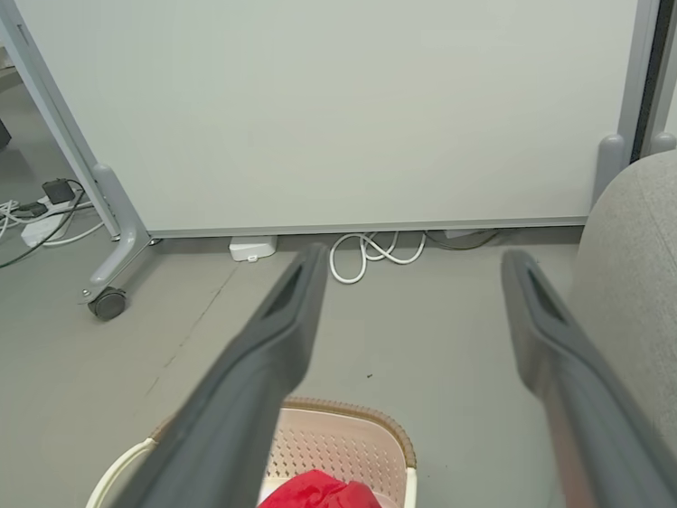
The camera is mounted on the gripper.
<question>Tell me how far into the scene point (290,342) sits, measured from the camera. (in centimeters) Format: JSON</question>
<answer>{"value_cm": 8.5}</answer>
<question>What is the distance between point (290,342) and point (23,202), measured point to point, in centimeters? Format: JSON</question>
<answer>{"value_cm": 170.0}</answer>
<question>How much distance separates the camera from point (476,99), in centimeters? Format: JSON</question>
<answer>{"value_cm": 67.1}</answer>
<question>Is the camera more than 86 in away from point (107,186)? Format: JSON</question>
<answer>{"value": false}</answer>
